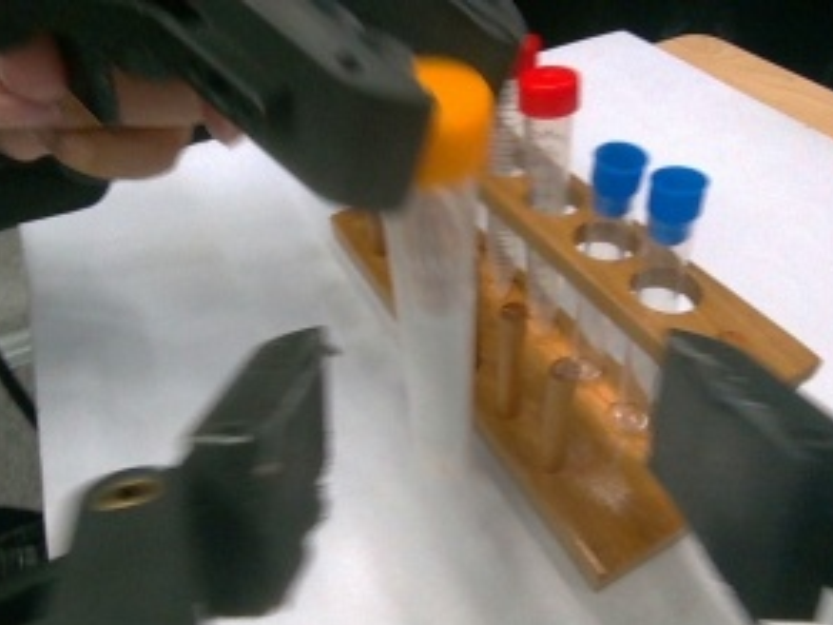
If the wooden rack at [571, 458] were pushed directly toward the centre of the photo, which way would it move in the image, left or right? left
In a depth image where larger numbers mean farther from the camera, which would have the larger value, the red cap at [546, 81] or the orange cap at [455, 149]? the red cap
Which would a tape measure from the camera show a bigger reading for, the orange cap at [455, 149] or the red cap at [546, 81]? the red cap
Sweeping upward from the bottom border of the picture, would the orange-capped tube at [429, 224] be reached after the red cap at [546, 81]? no
